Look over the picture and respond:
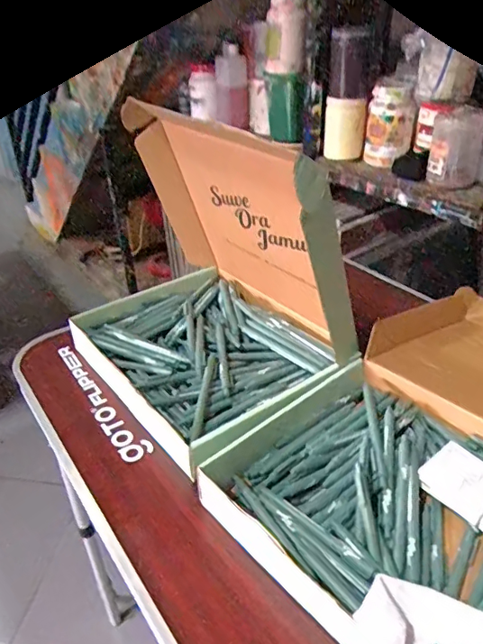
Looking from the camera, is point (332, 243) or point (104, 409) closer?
point (332, 243)

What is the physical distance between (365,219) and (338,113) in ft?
0.765

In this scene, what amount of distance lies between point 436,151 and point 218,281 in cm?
50.0

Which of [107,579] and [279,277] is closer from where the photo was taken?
[279,277]

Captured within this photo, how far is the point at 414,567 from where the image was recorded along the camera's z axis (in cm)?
43.0

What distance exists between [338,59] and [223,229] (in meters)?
0.515

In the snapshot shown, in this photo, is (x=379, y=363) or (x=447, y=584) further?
(x=379, y=363)

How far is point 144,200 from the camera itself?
1.685 metres

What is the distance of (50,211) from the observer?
6.679 feet

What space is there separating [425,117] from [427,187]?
0.524 feet

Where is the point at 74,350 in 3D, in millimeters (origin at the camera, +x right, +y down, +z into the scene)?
(-228, 39, 696)

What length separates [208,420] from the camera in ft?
1.821

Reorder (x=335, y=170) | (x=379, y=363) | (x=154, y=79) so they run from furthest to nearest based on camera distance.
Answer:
(x=154, y=79)
(x=335, y=170)
(x=379, y=363)

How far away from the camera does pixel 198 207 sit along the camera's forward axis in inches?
28.44

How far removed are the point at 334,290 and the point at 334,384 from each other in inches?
4.71

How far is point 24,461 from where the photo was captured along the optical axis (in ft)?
4.239

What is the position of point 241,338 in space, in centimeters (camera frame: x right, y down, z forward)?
(0.1, 2.2, 66.5)

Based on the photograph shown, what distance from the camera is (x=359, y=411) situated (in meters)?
0.562

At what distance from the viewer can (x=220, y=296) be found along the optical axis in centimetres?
74.1

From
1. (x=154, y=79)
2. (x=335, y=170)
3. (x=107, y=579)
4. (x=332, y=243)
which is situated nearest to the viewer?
(x=332, y=243)

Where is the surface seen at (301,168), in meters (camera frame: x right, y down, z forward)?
(0.048, -0.124, 0.411)

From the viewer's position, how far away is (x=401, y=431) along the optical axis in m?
0.527

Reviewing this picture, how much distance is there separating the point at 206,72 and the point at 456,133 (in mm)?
665
